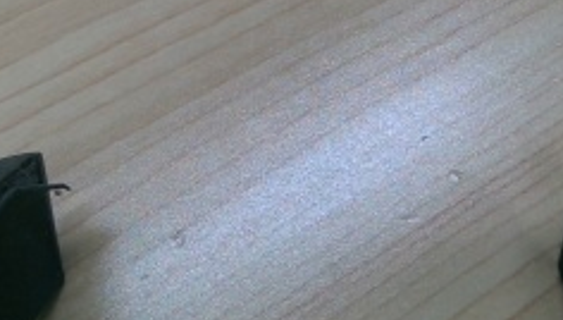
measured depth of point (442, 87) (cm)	11.3
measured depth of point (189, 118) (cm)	10.9
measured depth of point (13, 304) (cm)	7.3
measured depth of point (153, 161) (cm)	10.5
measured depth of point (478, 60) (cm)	11.6
